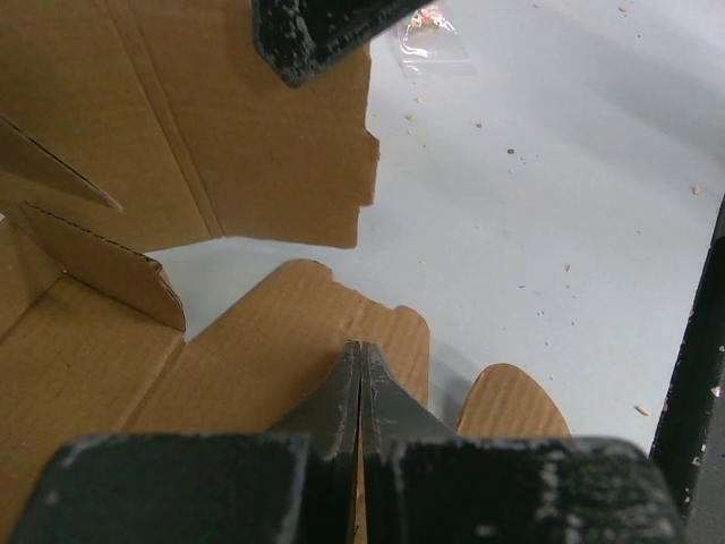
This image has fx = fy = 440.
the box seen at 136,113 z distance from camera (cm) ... 11
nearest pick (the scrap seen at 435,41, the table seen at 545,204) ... table
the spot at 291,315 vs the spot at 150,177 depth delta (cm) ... 3
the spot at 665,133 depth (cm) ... 23
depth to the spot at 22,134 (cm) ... 10
